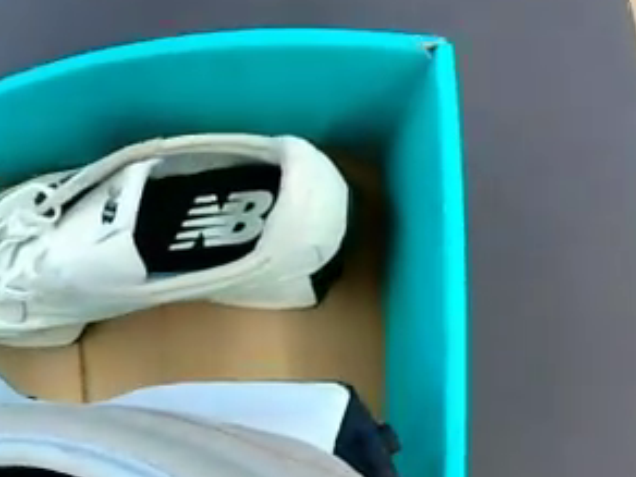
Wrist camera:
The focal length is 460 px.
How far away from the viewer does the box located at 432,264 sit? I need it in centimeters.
~17.7 centimeters
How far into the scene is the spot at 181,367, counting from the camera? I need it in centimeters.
~28.4 centimeters
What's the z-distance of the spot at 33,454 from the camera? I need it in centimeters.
~7.4 centimeters
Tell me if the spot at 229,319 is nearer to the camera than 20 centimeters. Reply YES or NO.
NO
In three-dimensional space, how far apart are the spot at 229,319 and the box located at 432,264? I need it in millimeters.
~157 millimeters
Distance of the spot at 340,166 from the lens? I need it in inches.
~12.0 inches
